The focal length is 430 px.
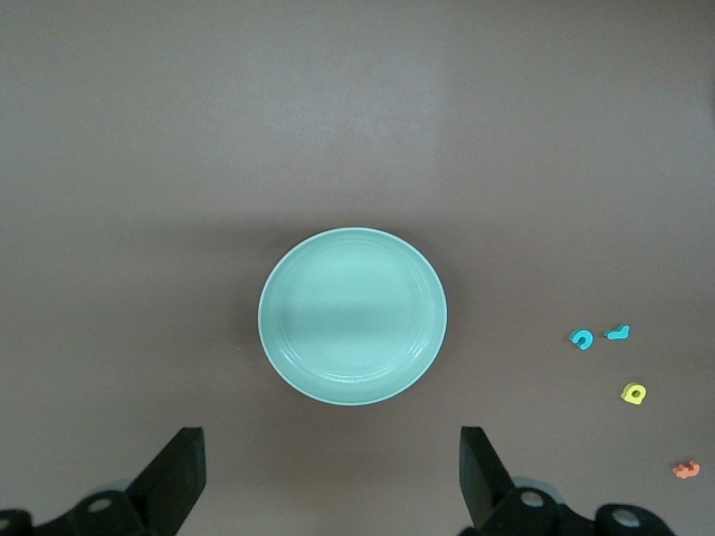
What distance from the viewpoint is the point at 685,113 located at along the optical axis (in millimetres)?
455

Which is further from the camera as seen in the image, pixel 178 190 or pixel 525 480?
pixel 525 480

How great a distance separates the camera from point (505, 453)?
541 millimetres

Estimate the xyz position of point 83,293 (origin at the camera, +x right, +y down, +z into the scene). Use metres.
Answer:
(-0.292, 0.021, 0.452)

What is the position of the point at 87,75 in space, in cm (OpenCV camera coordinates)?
(-25.7, -18.6, 40.3)

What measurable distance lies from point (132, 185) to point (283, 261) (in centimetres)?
16.9

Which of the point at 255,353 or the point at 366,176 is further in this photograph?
the point at 255,353

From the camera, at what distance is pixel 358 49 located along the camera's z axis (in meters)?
0.416

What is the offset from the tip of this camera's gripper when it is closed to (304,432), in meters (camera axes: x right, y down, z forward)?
(-0.057, 0.127, 0.347)

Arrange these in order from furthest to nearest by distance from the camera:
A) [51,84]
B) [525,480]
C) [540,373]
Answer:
[525,480] → [540,373] → [51,84]

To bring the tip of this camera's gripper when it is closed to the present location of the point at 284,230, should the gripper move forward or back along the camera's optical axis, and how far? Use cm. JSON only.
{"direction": "forward", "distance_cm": 28.9}

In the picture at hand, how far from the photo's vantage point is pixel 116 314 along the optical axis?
0.460 meters

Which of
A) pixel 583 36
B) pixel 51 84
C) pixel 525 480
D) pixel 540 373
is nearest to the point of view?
pixel 51 84

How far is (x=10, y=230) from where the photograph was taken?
1.415 feet

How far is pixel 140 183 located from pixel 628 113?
19.99 inches

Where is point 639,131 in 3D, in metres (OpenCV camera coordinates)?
(0.296, -0.151, 0.456)

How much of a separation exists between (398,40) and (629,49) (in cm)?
23.7

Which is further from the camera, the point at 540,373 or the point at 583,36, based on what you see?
the point at 540,373

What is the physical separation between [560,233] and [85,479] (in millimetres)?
614

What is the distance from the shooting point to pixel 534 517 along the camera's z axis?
0.320ft

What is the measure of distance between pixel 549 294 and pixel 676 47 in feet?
0.923

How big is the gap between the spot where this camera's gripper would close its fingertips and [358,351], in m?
0.324

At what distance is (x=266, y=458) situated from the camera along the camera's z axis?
51.5 centimetres

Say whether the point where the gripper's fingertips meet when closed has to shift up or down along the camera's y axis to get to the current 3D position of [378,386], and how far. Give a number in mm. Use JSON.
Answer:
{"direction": "down", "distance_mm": 66}

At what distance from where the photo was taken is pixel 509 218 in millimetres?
468

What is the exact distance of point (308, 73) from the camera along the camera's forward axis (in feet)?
1.370

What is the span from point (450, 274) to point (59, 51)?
17.22 inches
